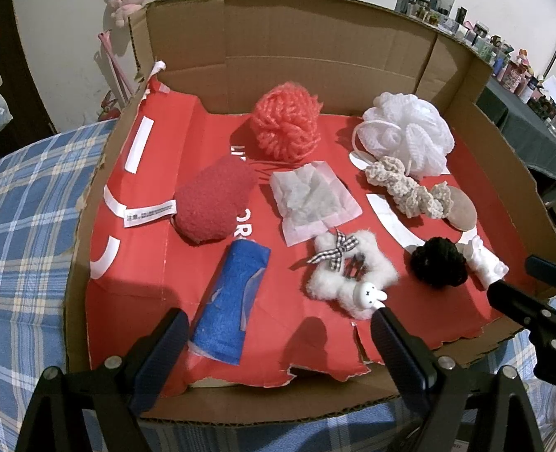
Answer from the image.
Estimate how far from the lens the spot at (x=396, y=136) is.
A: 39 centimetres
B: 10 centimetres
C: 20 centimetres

C

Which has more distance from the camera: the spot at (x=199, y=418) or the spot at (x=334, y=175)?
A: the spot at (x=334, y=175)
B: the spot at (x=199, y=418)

A

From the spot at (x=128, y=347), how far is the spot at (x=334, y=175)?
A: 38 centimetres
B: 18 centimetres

B

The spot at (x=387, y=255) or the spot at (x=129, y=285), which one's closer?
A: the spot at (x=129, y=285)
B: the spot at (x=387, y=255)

A

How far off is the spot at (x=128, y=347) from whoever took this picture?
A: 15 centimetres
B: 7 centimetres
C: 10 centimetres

C

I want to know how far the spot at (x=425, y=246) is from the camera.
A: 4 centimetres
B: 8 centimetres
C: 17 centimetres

C

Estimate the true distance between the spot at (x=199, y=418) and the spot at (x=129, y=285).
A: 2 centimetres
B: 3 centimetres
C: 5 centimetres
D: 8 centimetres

D

